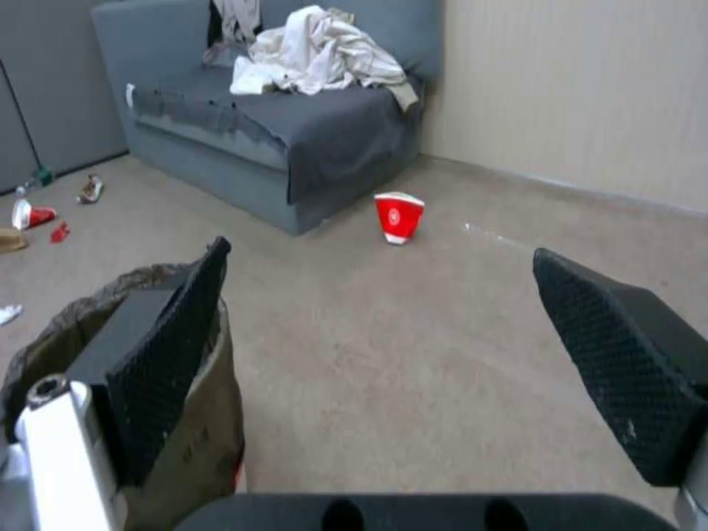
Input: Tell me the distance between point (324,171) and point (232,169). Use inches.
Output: That's roughly 15.2 in.
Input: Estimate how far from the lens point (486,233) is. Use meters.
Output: 1.107 m or so.
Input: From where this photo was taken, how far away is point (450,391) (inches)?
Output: It's roughly 27.1 in from the lens.
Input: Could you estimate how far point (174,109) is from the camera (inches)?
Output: That's 54.6 in.
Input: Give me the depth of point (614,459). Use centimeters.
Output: Looks like 56.1 cm.
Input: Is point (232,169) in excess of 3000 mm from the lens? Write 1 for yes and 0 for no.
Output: 0
